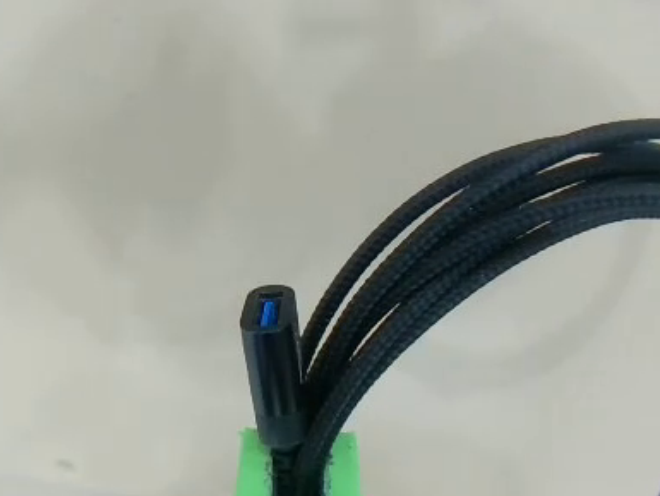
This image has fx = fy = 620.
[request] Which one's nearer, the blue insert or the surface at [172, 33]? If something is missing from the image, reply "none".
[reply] That would be the blue insert.
